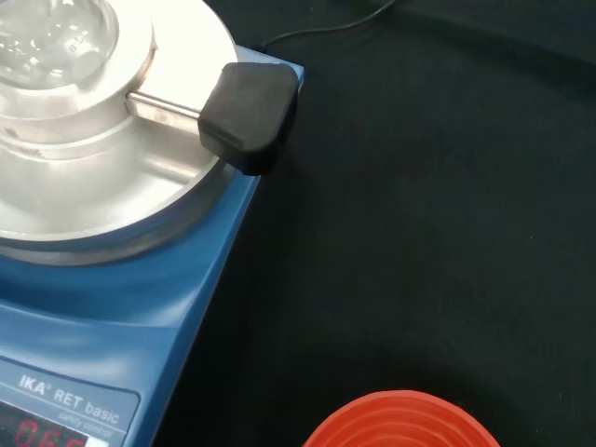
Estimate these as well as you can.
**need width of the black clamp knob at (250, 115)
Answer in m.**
0.031m.

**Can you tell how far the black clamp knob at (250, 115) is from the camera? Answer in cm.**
20.2cm.

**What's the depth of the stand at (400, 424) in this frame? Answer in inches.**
9.4in.

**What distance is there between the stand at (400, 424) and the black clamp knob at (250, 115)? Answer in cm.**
14.2cm.

